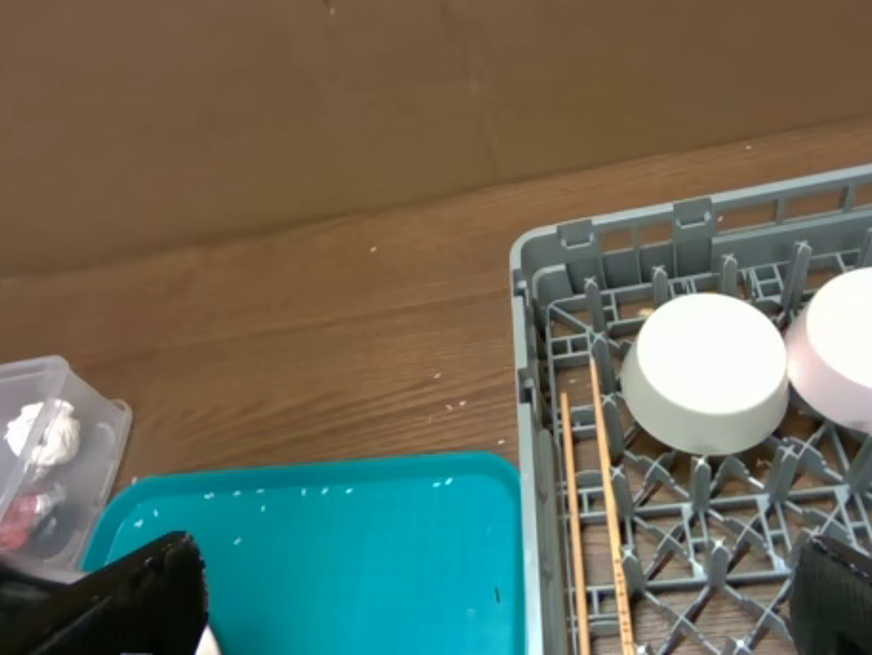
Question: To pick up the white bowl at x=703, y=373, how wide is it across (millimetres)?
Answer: ~106mm.

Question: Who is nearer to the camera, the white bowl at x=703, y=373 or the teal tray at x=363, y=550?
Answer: The white bowl.

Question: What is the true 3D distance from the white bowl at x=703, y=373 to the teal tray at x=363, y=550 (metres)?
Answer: ~0.302m.

